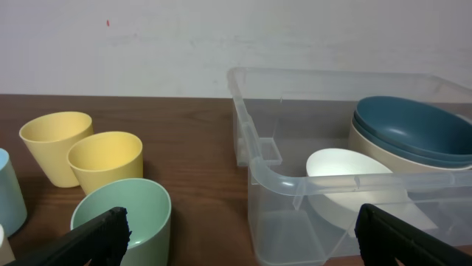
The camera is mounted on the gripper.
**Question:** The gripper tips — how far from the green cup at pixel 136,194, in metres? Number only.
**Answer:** 0.184

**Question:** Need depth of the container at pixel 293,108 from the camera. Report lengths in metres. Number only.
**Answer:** 0.414

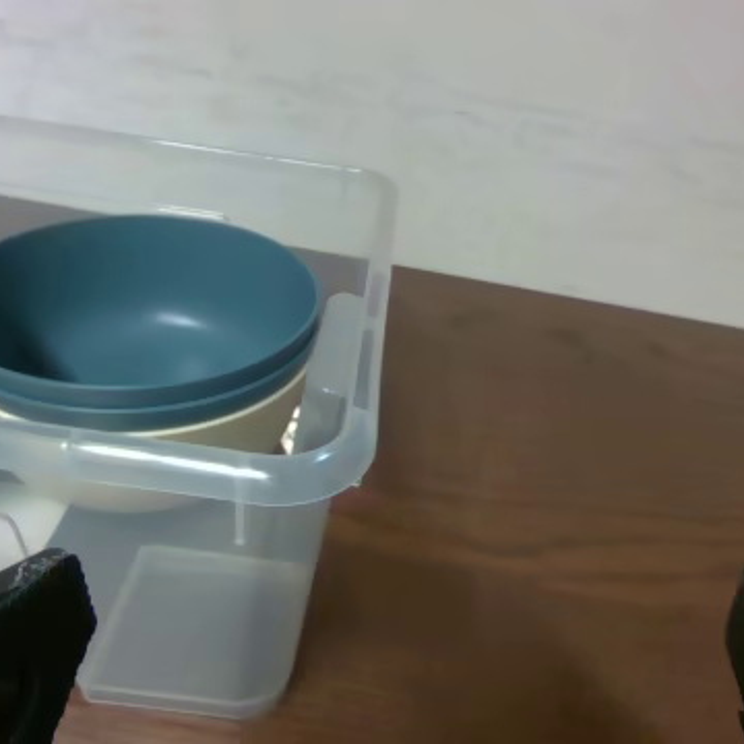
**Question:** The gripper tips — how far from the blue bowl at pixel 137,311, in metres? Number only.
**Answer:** 0.319

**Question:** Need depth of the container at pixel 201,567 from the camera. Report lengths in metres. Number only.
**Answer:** 0.292

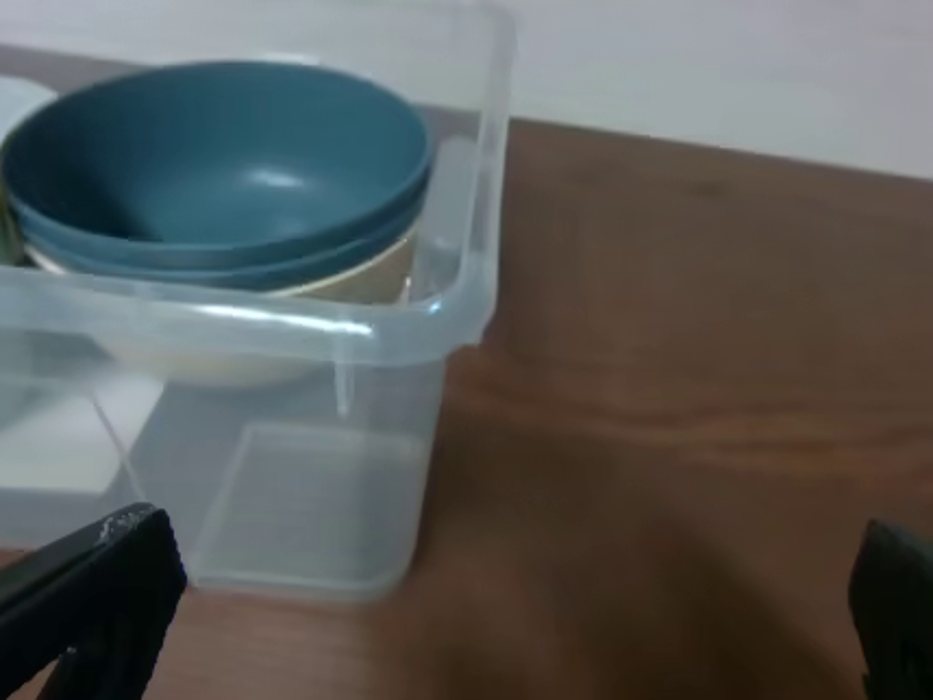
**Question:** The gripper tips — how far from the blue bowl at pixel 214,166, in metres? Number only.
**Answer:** 0.312

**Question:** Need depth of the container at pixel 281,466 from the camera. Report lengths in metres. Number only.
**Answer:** 0.203

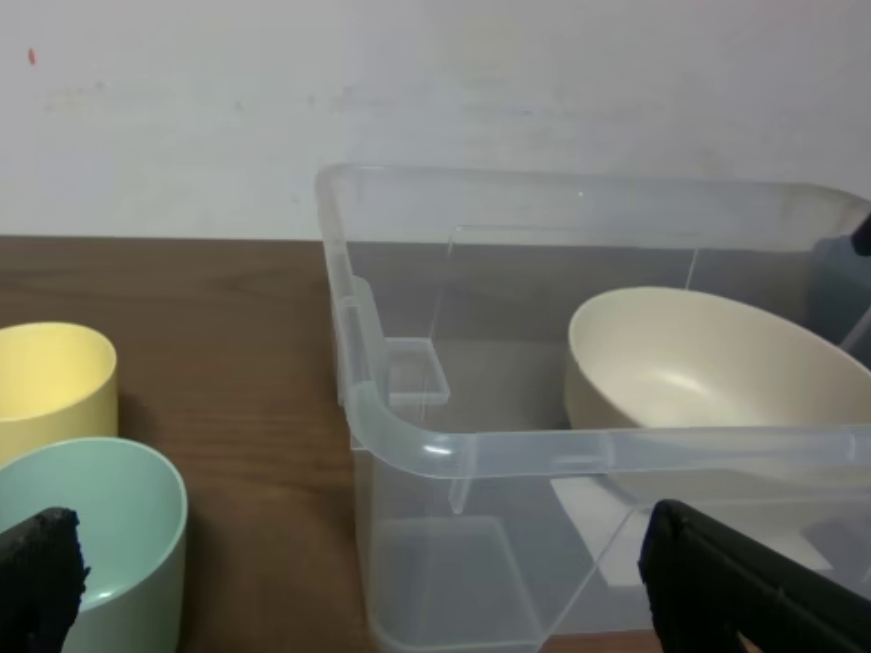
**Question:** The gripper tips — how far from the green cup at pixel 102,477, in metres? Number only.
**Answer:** 0.184

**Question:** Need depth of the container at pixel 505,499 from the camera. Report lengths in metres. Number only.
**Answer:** 0.181

